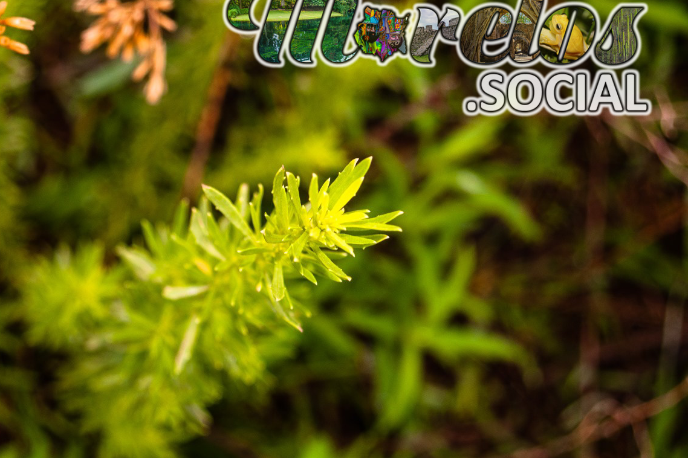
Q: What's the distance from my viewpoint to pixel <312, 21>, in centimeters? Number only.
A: 18.3
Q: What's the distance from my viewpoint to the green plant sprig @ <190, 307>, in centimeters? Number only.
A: 16.9
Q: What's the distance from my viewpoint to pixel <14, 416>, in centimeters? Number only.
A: 25.2
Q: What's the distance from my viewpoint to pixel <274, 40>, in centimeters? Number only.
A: 18.5
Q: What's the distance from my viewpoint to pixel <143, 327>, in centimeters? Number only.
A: 17.6
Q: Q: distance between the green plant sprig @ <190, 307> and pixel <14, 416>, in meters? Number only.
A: 0.111
